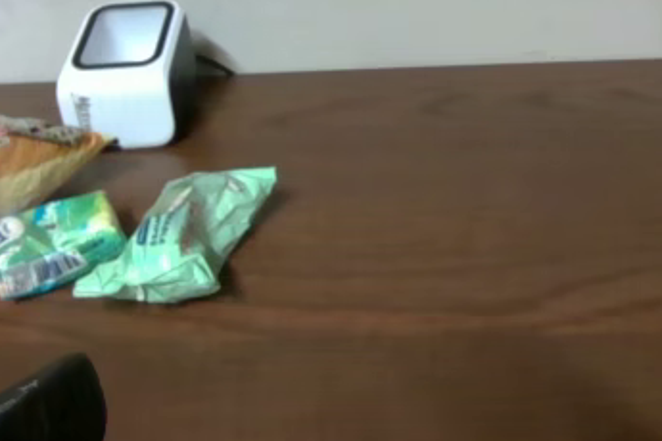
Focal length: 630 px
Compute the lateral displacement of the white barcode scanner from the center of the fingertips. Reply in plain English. Close to 21.3 cm left.
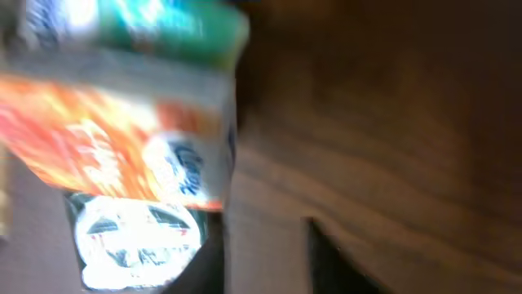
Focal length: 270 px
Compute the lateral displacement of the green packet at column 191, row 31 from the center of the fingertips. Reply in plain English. Close to 2.4 cm left.
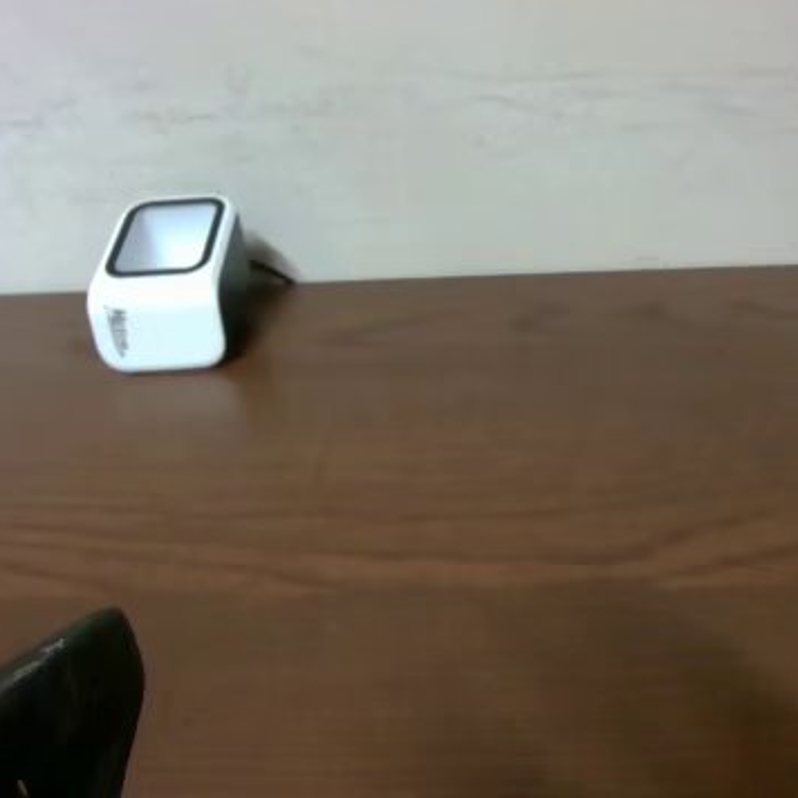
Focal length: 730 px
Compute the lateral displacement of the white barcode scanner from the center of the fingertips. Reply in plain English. Close to 21.1 cm left.
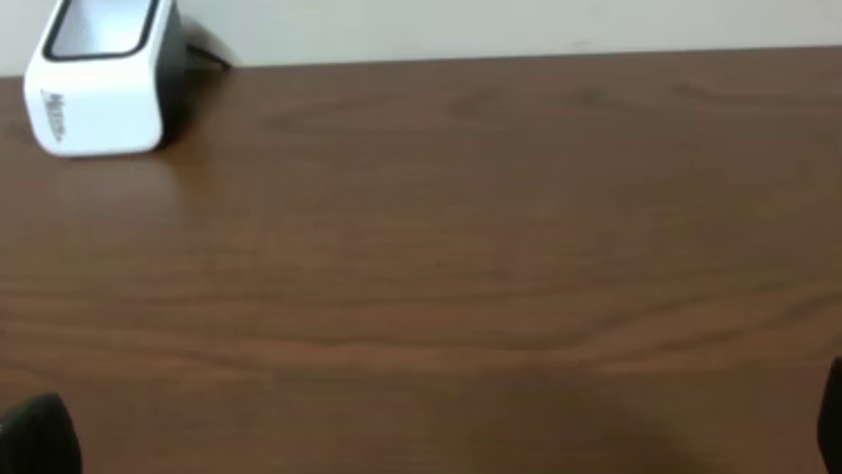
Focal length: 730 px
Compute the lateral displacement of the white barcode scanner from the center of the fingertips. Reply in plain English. Close to 21.3 cm left.
